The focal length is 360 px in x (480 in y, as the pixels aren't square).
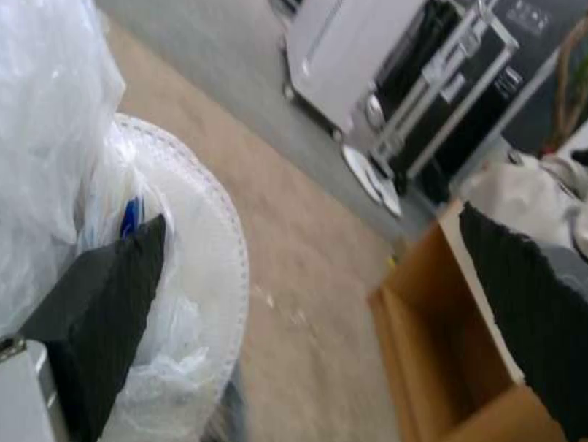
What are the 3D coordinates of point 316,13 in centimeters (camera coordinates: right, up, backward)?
(10.0, 70.2, -160.7)

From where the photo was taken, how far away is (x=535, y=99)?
5.973 ft

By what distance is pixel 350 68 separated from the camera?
149.0 cm

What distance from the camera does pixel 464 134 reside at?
2088 mm

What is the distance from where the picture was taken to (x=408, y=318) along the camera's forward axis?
98.8cm

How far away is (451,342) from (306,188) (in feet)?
1.884

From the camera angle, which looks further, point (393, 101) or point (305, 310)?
point (393, 101)

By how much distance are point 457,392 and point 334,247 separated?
0.450m

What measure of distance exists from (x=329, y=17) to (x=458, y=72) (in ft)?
2.099

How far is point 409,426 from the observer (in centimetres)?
78.9

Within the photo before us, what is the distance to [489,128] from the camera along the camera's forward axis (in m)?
1.979

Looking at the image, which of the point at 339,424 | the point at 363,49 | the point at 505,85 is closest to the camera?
the point at 339,424

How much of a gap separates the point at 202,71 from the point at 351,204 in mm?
649

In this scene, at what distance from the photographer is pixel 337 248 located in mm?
1131

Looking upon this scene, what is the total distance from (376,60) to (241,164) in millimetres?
755

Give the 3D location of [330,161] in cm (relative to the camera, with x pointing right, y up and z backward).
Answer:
(15.2, 18.6, -147.6)

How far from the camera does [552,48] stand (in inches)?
71.37

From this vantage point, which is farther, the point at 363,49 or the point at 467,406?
the point at 363,49

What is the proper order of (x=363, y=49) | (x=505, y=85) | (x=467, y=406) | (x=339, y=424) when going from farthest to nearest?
(x=505, y=85) > (x=363, y=49) > (x=467, y=406) > (x=339, y=424)

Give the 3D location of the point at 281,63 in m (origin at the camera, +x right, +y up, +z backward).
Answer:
(-0.066, 0.601, -1.816)

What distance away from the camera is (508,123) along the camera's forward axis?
189.5 centimetres

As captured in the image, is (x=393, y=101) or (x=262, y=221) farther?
(x=393, y=101)

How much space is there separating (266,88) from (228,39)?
0.237m
